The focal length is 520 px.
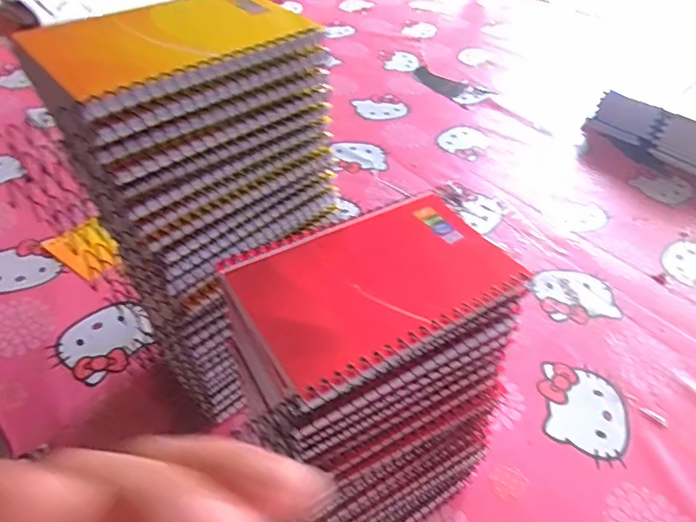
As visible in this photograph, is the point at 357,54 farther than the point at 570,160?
Yes

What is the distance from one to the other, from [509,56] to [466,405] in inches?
32.03

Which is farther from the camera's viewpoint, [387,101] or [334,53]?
[334,53]

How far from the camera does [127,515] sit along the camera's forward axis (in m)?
0.095

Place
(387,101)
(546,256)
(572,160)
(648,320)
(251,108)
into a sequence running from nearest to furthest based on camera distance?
(251,108) → (648,320) → (546,256) → (572,160) → (387,101)

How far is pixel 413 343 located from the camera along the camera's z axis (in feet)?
0.751

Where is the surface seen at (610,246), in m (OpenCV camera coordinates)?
(0.296, -0.017, 0.583)

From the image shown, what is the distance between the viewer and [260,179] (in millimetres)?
304

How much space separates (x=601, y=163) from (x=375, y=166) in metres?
0.307

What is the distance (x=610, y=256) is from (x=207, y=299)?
17.78 inches

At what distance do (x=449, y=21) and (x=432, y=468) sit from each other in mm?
921

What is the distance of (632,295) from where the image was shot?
532 millimetres

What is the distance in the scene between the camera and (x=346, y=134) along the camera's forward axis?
2.339ft

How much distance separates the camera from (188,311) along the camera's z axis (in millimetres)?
320

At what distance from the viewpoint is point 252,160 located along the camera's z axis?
0.948 ft

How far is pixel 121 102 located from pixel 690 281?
57.3cm

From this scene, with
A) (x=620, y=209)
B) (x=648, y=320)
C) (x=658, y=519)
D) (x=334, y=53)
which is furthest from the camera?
(x=334, y=53)

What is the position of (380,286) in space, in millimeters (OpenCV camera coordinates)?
(16, 12, 253)

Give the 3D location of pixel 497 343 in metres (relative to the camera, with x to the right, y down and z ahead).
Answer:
(0.078, 0.043, 0.274)

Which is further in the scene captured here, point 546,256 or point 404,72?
point 404,72

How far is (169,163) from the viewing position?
25.2cm

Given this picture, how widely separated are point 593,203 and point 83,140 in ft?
1.914

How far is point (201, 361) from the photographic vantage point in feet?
1.173
